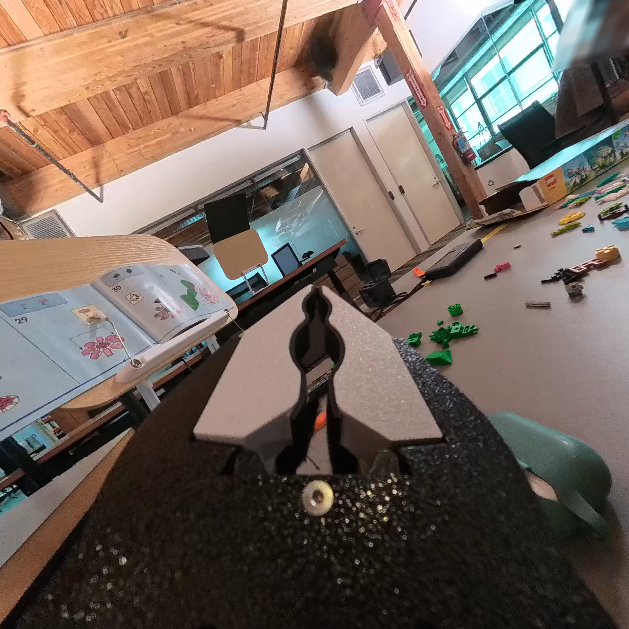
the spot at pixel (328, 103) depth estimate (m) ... 4.18
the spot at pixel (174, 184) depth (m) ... 3.52
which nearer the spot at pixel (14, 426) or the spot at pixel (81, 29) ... spot at pixel (14, 426)
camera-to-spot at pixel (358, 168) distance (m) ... 4.39
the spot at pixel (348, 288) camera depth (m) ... 4.31
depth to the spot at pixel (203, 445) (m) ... 0.06
